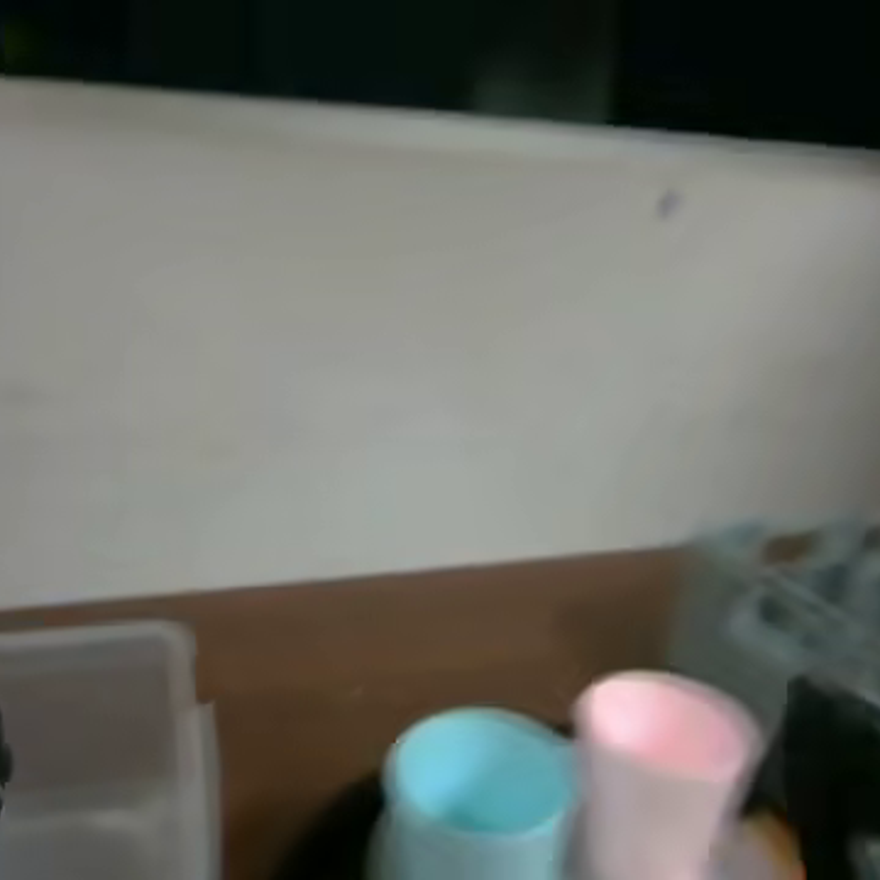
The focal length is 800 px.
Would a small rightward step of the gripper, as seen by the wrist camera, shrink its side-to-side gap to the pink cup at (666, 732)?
yes
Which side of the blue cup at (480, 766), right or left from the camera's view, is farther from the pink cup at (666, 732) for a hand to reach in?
left
